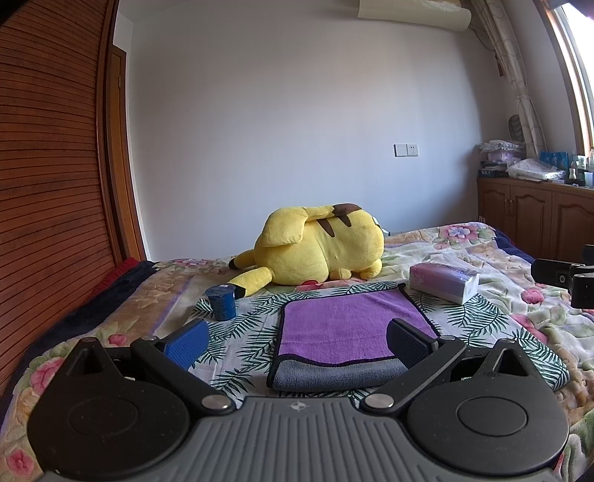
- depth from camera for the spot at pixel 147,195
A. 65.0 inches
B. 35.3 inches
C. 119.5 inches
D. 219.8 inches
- A.
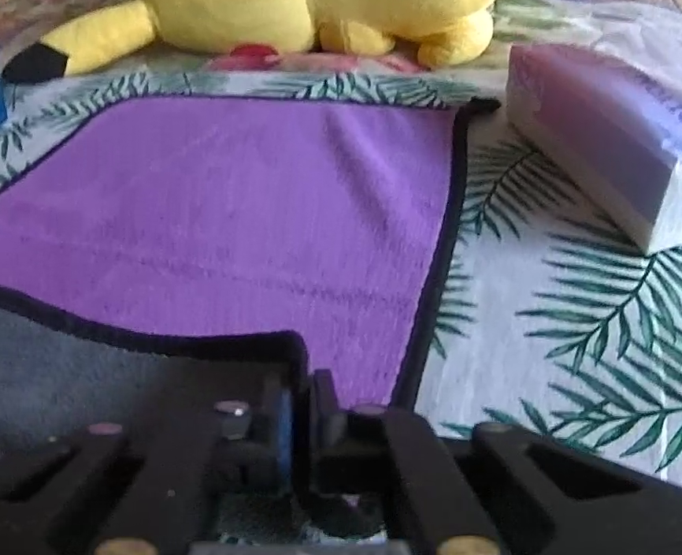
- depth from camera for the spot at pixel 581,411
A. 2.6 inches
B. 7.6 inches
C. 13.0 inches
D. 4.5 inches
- B.
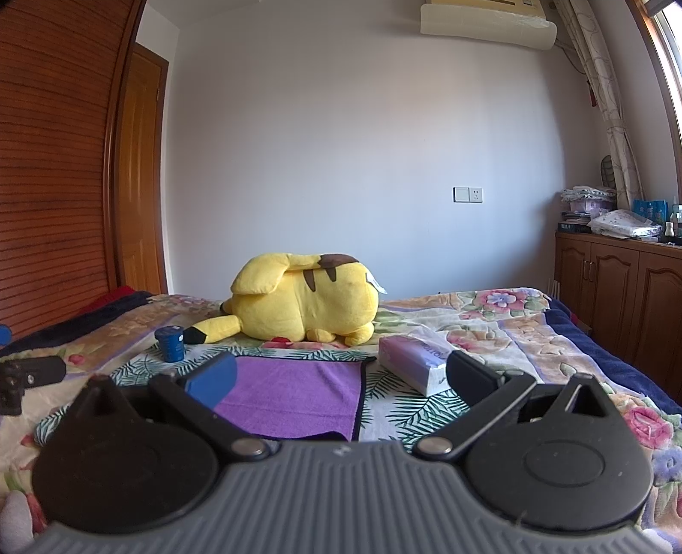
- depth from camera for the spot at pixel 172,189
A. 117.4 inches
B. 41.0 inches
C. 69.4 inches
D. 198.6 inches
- C.
